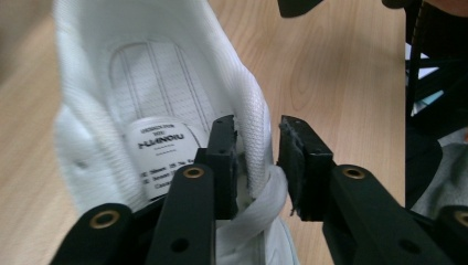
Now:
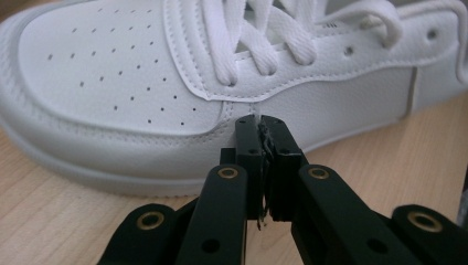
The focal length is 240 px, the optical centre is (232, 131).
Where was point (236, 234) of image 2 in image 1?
on the gripper
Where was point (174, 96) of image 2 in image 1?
out of view
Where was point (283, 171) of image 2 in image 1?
on the gripper
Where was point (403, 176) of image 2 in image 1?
hidden
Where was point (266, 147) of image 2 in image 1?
on the gripper
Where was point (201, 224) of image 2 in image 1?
on the gripper
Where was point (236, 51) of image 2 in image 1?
hidden
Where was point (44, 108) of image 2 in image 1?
out of view
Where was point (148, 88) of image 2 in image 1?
out of view
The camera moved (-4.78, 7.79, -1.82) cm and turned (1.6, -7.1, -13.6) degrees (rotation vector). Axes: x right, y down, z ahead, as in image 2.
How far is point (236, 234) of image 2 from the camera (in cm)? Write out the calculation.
In image 1: it moves with the camera, so can't triangulate
Estimated depth ≈ 5.2 cm
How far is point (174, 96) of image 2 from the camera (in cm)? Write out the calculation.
In image 1: out of view, so can't triangulate
Estimated depth ≈ 10.6 cm
